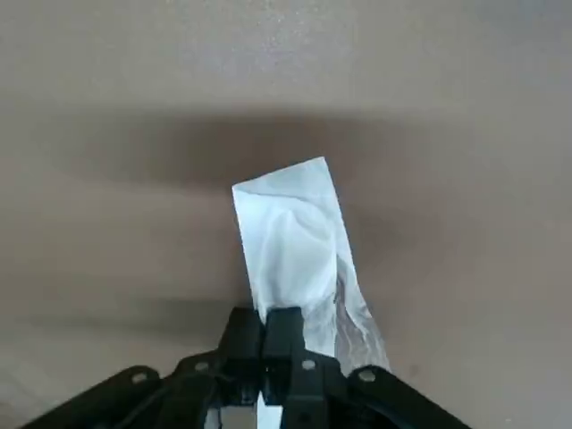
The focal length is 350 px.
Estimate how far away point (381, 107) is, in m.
0.140
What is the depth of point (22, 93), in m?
0.137
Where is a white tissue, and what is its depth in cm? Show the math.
Position in the image: (289, 214)
Edge pixels: (252, 294), (352, 263)
Size in the image = √((352 − 252)² + (294 − 263)²) = 105 px
Physical size ≈ 4.8 cm
Depth = focal length × physical size ÷ size in the image = 350 × 4.8 ÷ 105 = 16.0 cm
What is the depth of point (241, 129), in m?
0.142
